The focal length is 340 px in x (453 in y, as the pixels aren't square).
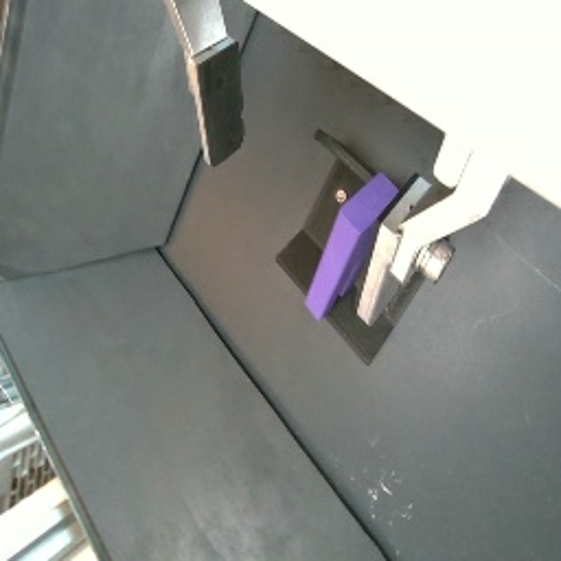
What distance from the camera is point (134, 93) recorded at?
0.39 metres

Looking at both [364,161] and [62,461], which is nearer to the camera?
[364,161]

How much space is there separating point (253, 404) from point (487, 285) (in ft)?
0.84

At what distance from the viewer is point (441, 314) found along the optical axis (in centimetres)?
31.0

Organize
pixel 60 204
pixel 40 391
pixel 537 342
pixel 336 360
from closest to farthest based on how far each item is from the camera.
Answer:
pixel 537 342
pixel 336 360
pixel 40 391
pixel 60 204

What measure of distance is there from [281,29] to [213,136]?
0.26 m

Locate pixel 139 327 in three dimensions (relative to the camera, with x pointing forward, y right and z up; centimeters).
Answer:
(43.3, -17.1, -4.5)

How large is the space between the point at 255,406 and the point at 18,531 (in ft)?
0.94

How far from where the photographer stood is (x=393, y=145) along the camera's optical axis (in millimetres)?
319

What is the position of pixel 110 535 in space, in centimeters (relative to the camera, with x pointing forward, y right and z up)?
(34.8, -16.8, -19.7)

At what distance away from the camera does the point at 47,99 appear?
0.38m

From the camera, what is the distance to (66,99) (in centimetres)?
37.9

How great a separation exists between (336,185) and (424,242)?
0.25 m

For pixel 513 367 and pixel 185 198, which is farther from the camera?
pixel 185 198

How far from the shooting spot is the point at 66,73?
0.37 meters

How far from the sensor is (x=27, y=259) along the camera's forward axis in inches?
17.62

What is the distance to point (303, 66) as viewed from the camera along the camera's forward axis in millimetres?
355

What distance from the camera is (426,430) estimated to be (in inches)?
12.80

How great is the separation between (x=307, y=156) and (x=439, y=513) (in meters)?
0.30

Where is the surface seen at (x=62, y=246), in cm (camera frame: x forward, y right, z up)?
(44.8, -28.0, 3.4)

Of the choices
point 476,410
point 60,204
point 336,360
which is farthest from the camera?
point 60,204

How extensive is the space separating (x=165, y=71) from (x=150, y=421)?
299 millimetres

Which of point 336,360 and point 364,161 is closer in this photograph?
point 364,161
